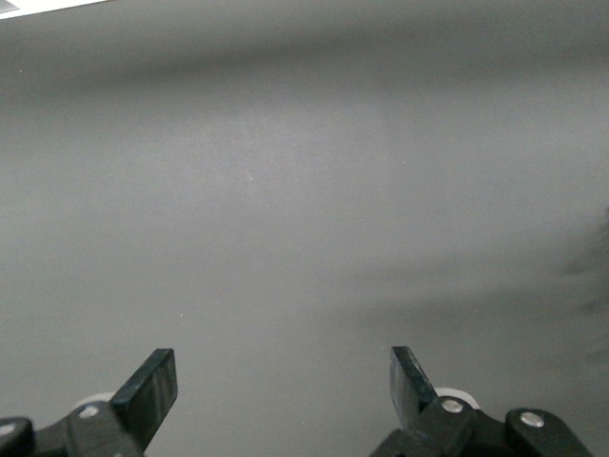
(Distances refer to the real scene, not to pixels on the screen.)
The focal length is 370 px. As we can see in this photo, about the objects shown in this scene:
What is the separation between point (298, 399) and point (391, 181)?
1.253 feet

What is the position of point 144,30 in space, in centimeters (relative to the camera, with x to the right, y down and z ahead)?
(-24.9, -30.8, 55.8)

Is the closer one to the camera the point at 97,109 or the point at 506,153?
the point at 506,153

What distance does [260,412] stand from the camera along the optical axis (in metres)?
0.611

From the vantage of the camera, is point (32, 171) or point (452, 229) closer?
point (452, 229)

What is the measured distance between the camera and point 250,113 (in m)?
0.560

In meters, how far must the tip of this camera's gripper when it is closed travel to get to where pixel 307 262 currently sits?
0.415

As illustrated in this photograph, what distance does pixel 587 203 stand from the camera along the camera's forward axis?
540 millimetres

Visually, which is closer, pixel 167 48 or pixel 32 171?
pixel 167 48

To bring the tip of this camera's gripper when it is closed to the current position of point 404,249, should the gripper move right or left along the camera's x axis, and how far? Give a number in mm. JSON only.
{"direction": "right", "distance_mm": 160}

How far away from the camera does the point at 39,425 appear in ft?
2.102

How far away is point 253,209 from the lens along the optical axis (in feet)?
1.889

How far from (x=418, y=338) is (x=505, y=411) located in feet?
0.603

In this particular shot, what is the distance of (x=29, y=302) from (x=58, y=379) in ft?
0.465

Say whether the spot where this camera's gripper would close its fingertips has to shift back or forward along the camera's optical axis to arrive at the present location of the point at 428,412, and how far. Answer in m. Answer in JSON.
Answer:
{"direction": "back", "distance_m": 0.060}

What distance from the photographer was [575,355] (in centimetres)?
56.6

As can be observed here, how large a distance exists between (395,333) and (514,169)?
0.305m

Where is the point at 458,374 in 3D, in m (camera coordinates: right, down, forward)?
(0.239, 0.225, 0.581)

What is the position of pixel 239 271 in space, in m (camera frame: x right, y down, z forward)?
(-0.109, 0.062, 0.588)

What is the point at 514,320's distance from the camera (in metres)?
0.566

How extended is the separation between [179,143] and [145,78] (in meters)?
0.112

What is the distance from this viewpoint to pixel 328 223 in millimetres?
570

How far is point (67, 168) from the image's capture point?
1.934 feet

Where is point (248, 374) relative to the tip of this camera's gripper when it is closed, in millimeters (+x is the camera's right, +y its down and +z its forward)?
(-86, 172, 442)

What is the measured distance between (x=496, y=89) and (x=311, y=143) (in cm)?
27.9
